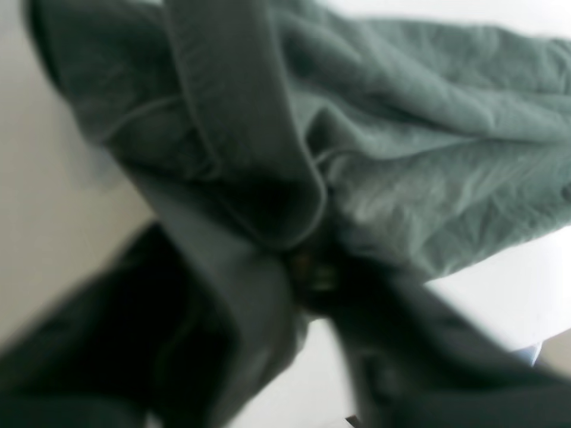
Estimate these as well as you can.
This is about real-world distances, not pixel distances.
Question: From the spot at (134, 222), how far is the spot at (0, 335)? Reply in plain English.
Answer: Just about 54 mm.

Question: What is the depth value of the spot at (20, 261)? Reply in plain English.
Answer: Estimated at 94 mm.

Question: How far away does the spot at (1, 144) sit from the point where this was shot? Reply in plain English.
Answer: Estimated at 89 mm.

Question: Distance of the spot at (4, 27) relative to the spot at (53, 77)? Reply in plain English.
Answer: That's roughly 21 mm.

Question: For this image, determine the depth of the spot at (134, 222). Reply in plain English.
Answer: Looks like 103 mm.

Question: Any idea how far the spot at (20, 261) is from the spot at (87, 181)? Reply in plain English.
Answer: It comes to 32 mm.

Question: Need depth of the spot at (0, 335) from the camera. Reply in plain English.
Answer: About 93 mm from the camera.

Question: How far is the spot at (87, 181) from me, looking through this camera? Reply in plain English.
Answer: The spot at (87, 181) sits about 100 mm away.

